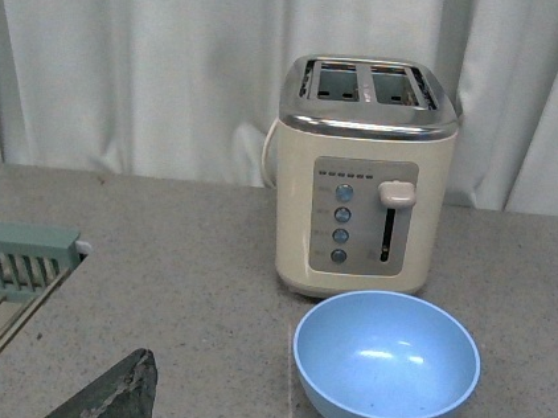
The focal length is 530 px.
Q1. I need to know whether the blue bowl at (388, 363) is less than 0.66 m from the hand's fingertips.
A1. yes

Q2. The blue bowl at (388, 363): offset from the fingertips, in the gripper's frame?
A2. 0.046 m to the right / 0.217 m down / 0.263 m forward

